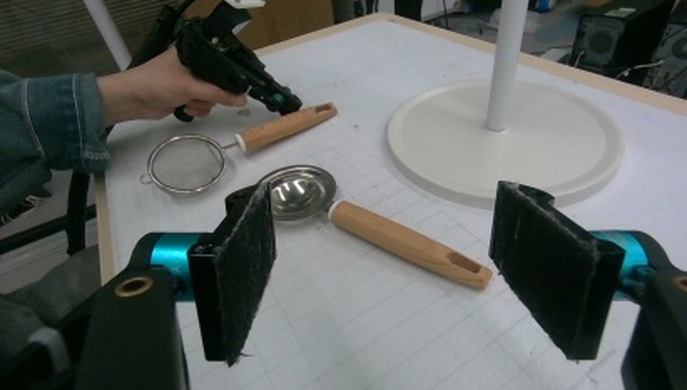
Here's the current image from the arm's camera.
<question>I'd like the distance from the camera to the spot at pixel x=343, y=184. Reply in plain English.</question>
<answer>Looks like 32.8 cm.</answer>
<question>I'd like the distance from the camera to the spot at pixel x=298, y=166. Reply in plain English.</question>
<answer>Looks like 33.6 cm.</answer>
<question>I'd like the distance from the camera to the spot at pixel x=228, y=280. Reply in plain English.</question>
<answer>Looks like 7.2 cm.</answer>
<question>I'd like the distance from the camera to the spot at pixel x=420, y=81. Reply in plain English.</question>
<answer>Looks like 46.4 cm.</answer>
<question>I'd like the distance from the camera to the spot at pixel x=161, y=251. Reply in plain English.</question>
<answer>Looks like 7.6 cm.</answer>
<question>I'd like the distance from the camera to the spot at pixel x=544, y=17. Reply in plain English.</question>
<answer>Looks like 236.3 cm.</answer>
<question>please estimate depth for the spot at pixel x=385, y=154
Reply in plain English.</question>
<answer>Somewhere near 35.3 cm.</answer>
